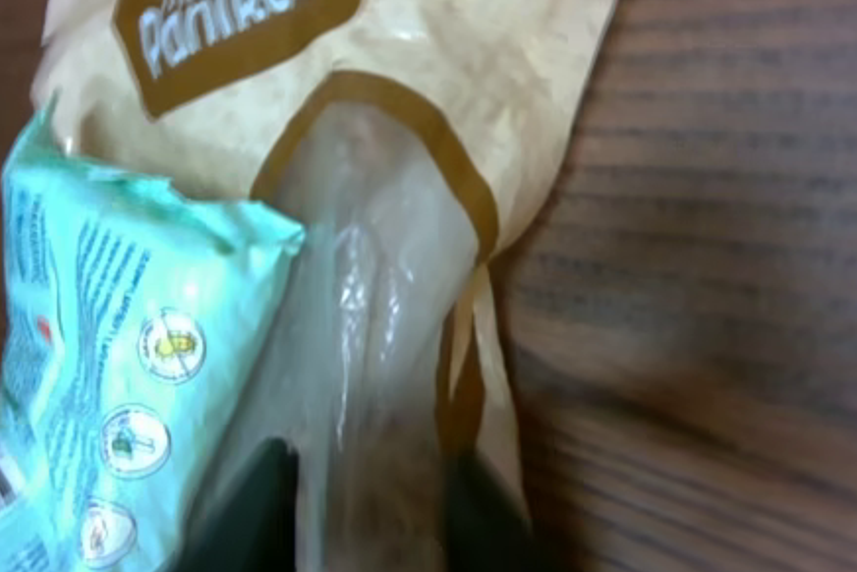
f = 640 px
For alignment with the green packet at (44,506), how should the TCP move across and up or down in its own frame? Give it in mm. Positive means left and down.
(74, 37)
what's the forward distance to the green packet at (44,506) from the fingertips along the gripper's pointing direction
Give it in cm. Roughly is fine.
3
